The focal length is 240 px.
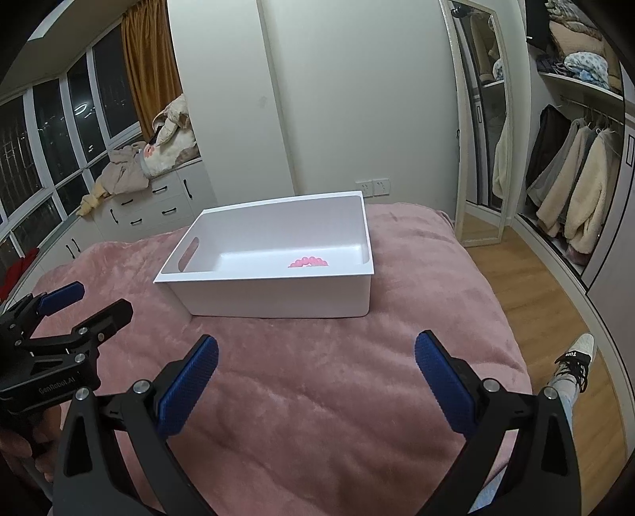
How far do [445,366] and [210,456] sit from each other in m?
0.267

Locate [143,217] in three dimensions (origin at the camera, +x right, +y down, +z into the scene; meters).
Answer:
(-1.254, -0.338, 1.422)

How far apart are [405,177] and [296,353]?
1.122 meters

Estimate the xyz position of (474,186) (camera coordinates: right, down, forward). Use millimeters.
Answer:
(1222, -601, 1536)

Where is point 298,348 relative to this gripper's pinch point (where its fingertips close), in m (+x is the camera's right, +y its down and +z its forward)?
(-0.024, 0.066, 0.157)

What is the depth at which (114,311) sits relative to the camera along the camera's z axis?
11.8cm

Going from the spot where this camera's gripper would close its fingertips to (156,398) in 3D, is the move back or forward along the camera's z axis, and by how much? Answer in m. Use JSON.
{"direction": "back", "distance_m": 0.070}

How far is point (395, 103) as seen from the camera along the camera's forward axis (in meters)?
0.895

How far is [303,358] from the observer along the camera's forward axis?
0.897 ft

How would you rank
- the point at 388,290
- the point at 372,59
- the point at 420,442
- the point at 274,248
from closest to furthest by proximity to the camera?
the point at 420,442, the point at 388,290, the point at 274,248, the point at 372,59

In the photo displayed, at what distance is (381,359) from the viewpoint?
252 millimetres

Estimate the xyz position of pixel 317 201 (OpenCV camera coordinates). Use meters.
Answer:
(0.000, -0.097, 0.373)

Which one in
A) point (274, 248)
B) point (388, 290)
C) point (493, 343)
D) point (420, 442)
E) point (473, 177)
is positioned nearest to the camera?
point (420, 442)

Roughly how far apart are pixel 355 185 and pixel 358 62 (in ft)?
2.043

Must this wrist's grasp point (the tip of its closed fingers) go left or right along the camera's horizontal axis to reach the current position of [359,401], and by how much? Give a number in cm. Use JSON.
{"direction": "right", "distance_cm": 4.3}

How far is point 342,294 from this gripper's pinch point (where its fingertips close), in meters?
0.152

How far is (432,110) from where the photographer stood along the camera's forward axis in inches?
35.16

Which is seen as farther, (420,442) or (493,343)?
(493,343)

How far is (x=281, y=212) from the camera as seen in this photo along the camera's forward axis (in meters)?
0.390

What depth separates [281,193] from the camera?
41.87 inches

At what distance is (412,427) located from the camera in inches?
7.23

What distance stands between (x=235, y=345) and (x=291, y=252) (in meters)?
0.195

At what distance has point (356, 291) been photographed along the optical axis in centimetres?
27.4

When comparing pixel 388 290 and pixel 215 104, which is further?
pixel 215 104

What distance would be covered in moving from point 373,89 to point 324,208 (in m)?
0.864

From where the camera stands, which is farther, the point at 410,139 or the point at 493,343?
the point at 410,139

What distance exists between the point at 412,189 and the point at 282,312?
1.120m
